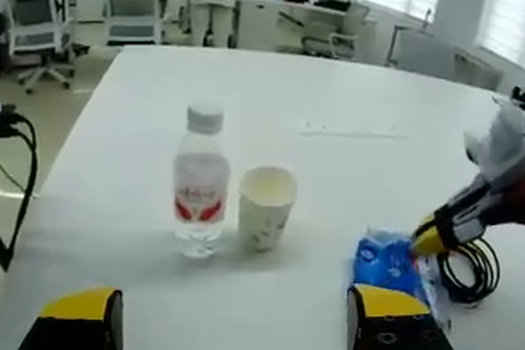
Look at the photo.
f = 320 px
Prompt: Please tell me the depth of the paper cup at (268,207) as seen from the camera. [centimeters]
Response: Around 32.8 cm

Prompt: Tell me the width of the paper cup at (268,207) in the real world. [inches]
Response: Around 2.2 in

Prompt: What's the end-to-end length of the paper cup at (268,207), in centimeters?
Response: Around 9.9 cm

